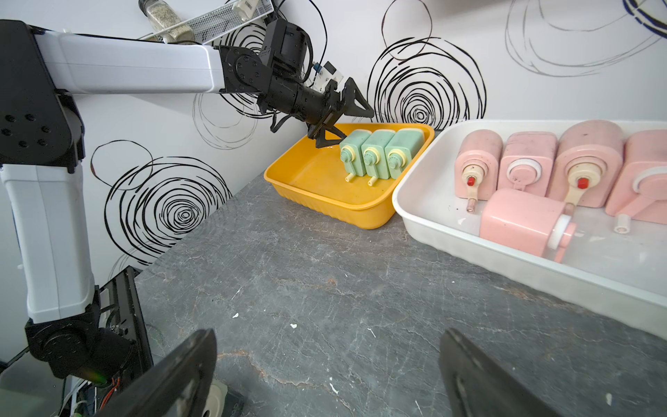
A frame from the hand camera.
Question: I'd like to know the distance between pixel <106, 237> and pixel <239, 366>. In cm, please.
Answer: Roughly 53.6 centimeters.

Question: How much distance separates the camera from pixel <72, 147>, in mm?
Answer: Depth: 271 millimeters.

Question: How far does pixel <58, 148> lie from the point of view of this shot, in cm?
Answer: Depth: 25.5 centimeters.

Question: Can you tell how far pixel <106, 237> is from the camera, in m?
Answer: Looks like 0.598 meters.

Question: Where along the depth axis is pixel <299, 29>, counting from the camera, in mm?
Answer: It's 391 millimeters away.

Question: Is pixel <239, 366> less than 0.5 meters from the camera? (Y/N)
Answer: Y.

